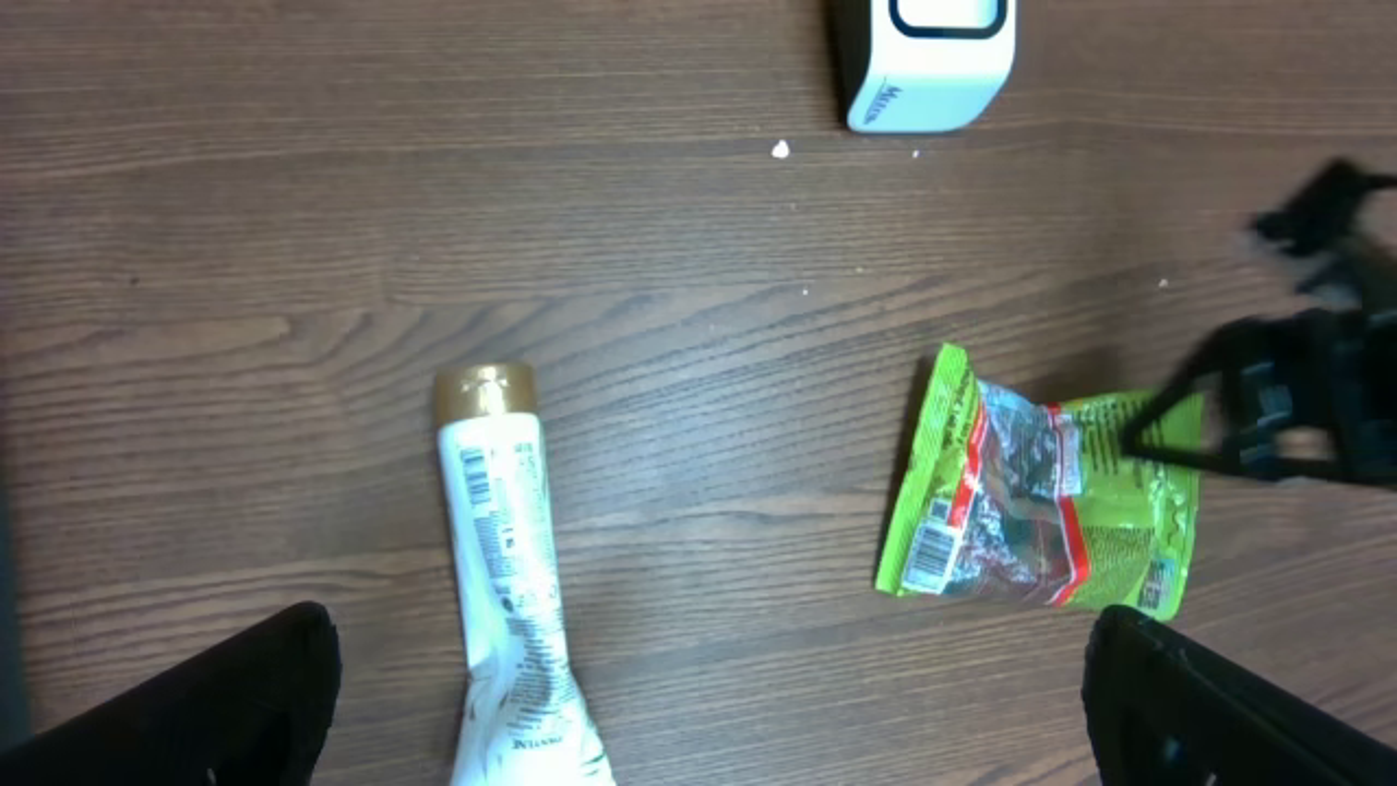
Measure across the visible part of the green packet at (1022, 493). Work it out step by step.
Actual span ≈ 17.1 cm
Edge pixels: (909, 466), (1192, 534)
Span in pixels = √((1192 - 909)² + (534 - 466)²) = 291 px
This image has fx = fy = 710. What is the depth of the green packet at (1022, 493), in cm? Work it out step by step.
Distance = focal length · actual span / span in pixels = 710 · 17.1 / 291 = 41.7 cm
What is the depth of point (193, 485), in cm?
33.5
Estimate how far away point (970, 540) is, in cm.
38.0
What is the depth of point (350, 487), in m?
0.349
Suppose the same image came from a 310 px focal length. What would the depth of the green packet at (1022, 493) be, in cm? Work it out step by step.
Distance = focal length · actual span / span in pixels = 310 · 17.1 / 291 = 18.2 cm
